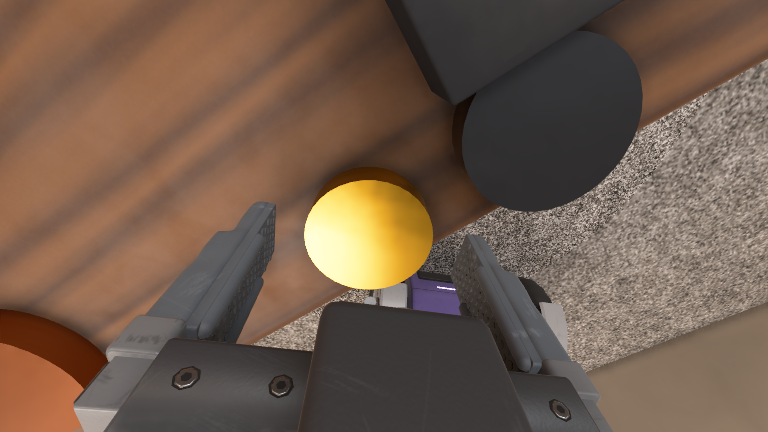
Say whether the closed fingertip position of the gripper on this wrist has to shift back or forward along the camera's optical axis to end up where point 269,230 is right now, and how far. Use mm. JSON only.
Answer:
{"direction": "back", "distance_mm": 20}

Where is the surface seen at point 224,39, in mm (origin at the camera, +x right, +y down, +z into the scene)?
(-70, -78, 134)

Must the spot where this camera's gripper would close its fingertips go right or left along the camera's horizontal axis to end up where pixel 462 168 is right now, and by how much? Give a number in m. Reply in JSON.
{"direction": "right", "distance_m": 0.048}

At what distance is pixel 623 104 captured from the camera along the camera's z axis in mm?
133

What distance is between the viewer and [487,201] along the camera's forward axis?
176 mm

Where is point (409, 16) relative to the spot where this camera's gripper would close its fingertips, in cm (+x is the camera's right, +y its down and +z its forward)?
(1.5, -7.6, -6.2)

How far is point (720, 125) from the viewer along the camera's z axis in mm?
890

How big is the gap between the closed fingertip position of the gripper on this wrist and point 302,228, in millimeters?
47

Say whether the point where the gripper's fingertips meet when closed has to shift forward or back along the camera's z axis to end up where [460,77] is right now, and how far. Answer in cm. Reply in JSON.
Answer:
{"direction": "back", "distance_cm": 5.4}

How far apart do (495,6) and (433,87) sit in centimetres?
4.0

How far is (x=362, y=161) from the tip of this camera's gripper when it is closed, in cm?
4.3

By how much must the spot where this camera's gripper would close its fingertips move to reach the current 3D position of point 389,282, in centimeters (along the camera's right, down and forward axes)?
(1.0, 2.5, 1.8)

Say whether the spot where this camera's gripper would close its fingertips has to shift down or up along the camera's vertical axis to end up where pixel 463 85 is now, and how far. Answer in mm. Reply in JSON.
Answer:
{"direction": "up", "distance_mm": 58}

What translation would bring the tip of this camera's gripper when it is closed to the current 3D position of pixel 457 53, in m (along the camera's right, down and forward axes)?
(0.031, -0.067, -0.058)

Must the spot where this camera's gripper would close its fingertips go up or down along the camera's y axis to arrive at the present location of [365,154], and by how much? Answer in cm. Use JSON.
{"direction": "up", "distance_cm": 4.6}

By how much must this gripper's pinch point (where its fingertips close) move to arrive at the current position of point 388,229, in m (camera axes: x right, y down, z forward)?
(0.010, -0.006, 0.002)

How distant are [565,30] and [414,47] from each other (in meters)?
0.05

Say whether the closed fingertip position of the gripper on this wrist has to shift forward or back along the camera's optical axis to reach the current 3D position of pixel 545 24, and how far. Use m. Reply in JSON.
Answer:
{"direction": "back", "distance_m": 0.061}

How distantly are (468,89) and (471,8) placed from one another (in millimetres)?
23

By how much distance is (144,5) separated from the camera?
127 mm
